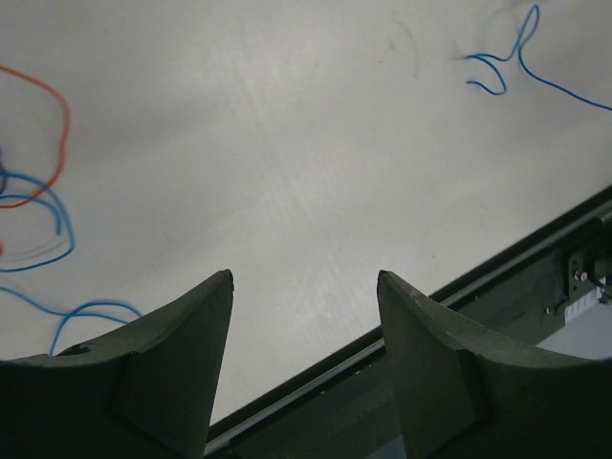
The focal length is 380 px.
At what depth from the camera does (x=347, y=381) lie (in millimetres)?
373

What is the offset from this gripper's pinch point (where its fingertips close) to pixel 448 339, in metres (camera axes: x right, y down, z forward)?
(0.032, 0.005, -0.070)

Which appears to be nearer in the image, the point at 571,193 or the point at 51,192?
the point at 51,192

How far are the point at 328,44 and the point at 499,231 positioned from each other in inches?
9.90

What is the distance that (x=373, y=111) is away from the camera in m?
0.278

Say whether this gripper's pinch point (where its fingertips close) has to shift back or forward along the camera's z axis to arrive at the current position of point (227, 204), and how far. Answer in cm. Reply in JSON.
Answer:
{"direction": "forward", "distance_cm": 11.5}

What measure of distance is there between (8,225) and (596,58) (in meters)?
0.480

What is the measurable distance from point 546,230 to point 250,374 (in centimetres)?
34.2

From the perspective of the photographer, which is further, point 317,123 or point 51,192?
point 317,123

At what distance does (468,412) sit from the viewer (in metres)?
0.066

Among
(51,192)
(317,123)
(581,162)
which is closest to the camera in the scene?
(51,192)

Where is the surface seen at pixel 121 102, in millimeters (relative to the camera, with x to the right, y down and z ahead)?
(-110, -78, 219)

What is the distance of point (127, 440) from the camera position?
0.219 ft

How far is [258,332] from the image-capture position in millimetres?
315

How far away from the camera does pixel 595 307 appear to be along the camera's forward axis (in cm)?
48.9

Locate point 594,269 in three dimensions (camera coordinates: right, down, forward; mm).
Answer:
(336, 40, 436)

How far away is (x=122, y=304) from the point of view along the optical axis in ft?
0.869

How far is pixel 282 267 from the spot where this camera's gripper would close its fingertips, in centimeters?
15.2

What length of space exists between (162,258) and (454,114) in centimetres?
25.4

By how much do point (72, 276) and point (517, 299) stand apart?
433mm

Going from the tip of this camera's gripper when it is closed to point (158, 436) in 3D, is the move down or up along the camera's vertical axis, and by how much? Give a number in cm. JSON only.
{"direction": "down", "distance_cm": 2.4}

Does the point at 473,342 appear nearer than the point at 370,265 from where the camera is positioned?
Yes

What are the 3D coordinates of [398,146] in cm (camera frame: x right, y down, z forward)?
(7.1, -7.0, 29.7)

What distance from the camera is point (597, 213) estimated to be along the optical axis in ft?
1.388

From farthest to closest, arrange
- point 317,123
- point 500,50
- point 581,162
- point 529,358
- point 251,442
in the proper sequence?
point 581,162, point 251,442, point 500,50, point 317,123, point 529,358

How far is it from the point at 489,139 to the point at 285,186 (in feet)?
0.620

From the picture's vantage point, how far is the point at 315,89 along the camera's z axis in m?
0.257
